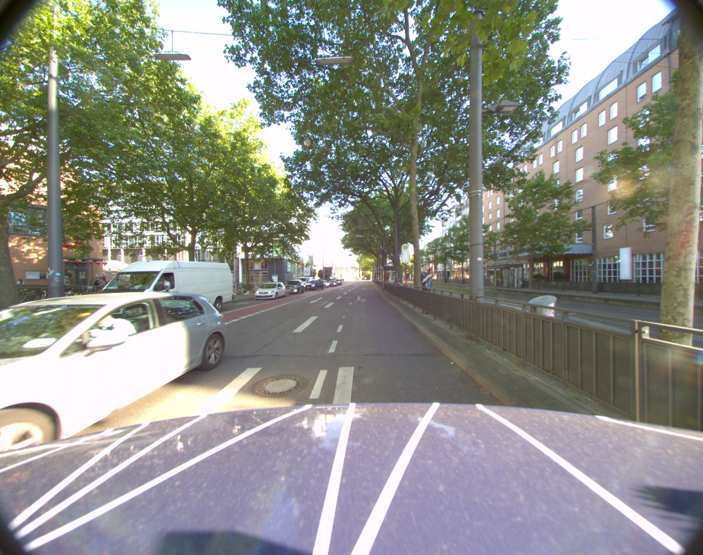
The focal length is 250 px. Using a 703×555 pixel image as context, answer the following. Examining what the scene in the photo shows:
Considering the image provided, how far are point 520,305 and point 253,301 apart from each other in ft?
62.8

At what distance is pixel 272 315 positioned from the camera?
457 inches

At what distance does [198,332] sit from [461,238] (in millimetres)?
38213

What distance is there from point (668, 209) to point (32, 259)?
5410cm

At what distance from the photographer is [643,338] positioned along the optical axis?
6.68 m

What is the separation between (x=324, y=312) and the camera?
12.3 meters

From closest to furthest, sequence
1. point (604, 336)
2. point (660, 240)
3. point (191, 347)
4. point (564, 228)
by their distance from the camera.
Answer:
point (604, 336), point (191, 347), point (564, 228), point (660, 240)

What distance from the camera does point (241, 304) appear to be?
17.8 meters

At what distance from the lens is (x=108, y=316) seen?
2.89 meters

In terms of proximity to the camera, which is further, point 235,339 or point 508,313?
point 235,339

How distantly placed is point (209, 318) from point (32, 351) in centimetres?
203

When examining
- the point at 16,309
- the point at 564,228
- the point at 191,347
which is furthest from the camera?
the point at 564,228

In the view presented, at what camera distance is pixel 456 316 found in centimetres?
586

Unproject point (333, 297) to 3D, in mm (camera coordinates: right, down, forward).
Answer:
(-1642, 1519, 21229)

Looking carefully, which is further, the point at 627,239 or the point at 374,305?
the point at 627,239

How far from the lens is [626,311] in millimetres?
11615

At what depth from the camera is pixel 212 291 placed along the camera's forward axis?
11998mm

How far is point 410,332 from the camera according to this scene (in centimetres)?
733

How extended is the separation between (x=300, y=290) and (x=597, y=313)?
24.4 m

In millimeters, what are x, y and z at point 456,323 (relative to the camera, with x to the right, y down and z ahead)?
(2477, 1029, 5890)

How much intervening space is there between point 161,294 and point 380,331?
7.91 meters

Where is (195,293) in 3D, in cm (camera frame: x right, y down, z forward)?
(-691, 59, 1086)

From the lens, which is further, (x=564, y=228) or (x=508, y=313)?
(x=564, y=228)
